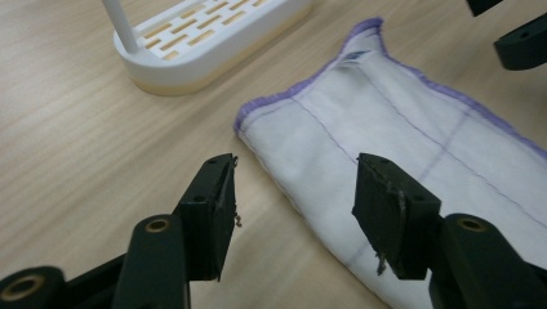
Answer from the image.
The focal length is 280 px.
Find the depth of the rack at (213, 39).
The camera is 17.1 centimetres from the rack at (213, 39).
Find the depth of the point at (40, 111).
The camera is 16.8 centimetres from the point at (40, 111).
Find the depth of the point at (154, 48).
The camera is 18.3 centimetres from the point at (154, 48).
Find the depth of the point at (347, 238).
The camera is 13.4 centimetres from the point at (347, 238).
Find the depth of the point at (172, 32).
The camera is 19.2 centimetres from the point at (172, 32).
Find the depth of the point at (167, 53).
The camera is 18.1 centimetres from the point at (167, 53).
